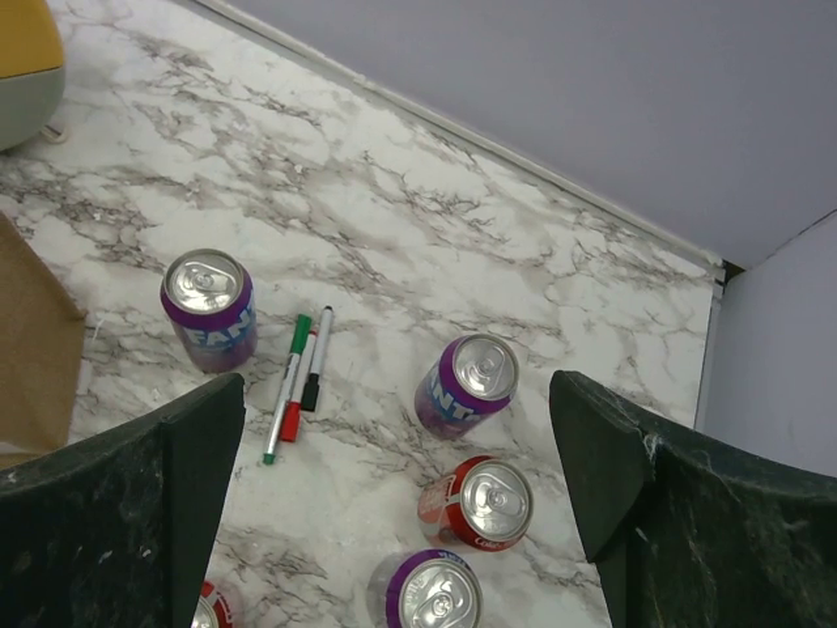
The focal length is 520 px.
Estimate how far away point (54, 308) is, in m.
0.387
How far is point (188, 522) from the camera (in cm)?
10.9
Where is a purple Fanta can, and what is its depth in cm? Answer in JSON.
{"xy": [425, 589], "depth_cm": 31.8}
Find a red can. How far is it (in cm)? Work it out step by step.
Location: (478, 506)
Edges: (470, 545), (481, 455)
Size in the image = sqrt((481 - 470)^2 + (545 - 455)^2) = 91 px
Real size ≈ 6.0 cm
Depth = focal length * real size / size in the image = 520 * 6.0 / 91 = 34.3 cm
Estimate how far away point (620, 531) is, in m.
0.102
